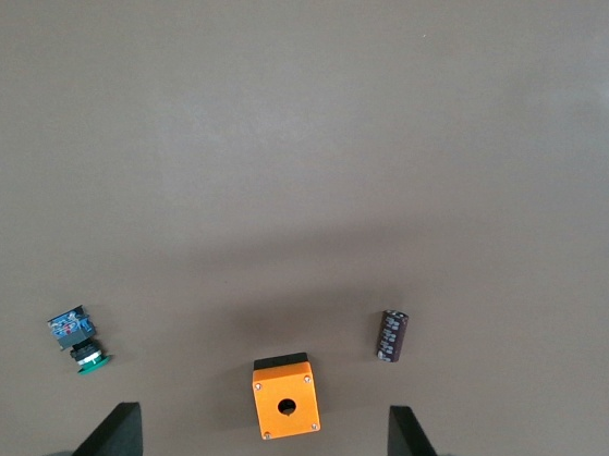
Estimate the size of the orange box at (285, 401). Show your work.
Real size ≈ 9.5 cm
Edge pixels: (278, 357), (291, 434)
Size in pixels = sqrt((291 - 278)^2 + (434 - 357)^2) = 78 px
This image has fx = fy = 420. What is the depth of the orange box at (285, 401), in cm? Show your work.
Distance = focal length * real size / size in pixels = 420 * 9.5 / 78 = 51.2 cm
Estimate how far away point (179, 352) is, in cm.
54.7
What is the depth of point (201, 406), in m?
0.565
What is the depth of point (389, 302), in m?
0.555
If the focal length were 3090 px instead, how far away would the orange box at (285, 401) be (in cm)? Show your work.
Distance = focal length * real size / size in pixels = 3090 * 9.5 / 78 = 376.3 cm
